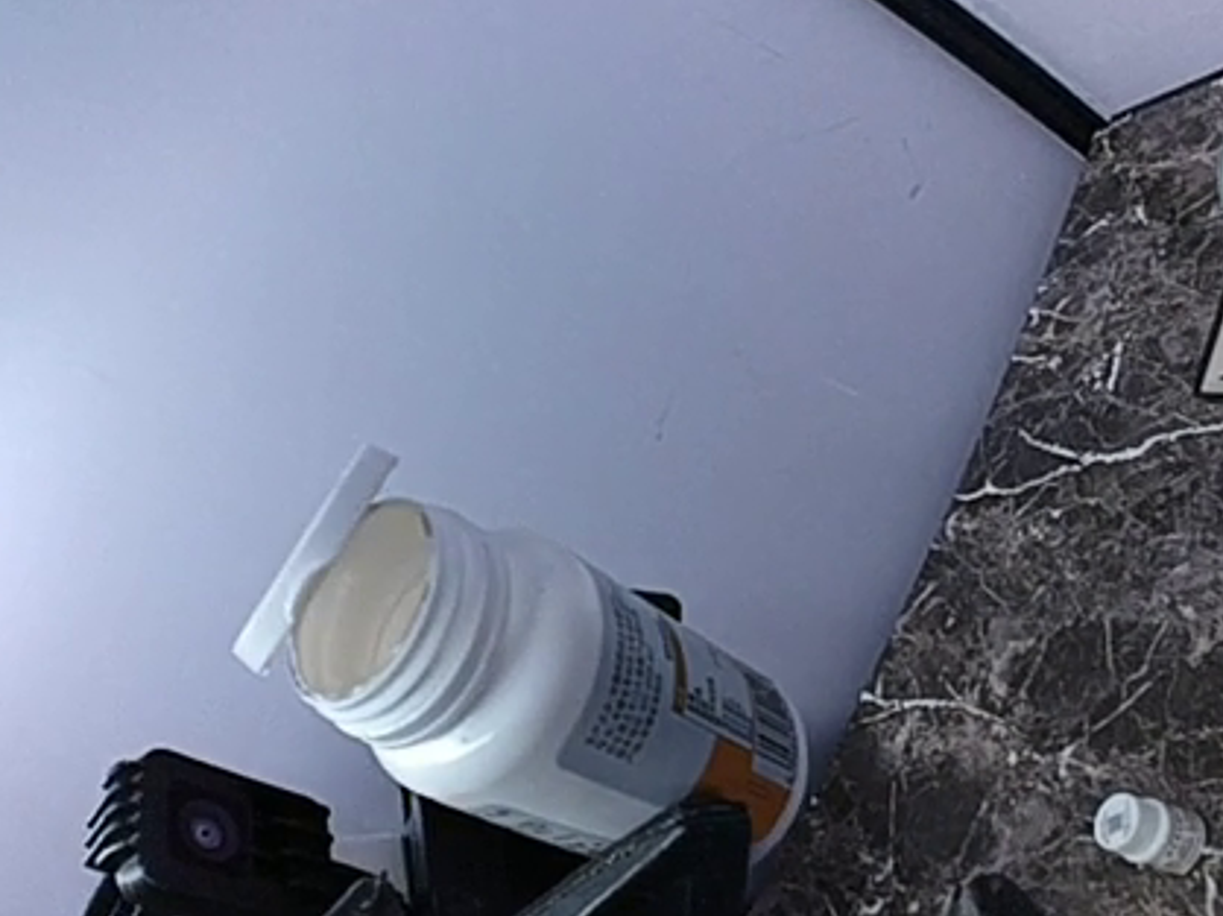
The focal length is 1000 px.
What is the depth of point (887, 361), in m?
0.776
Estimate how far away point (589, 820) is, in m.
0.167
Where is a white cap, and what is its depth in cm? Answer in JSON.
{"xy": [273, 621], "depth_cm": 14.4}
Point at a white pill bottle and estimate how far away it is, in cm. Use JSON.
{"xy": [513, 683], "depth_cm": 14.7}
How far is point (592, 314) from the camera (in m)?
0.708
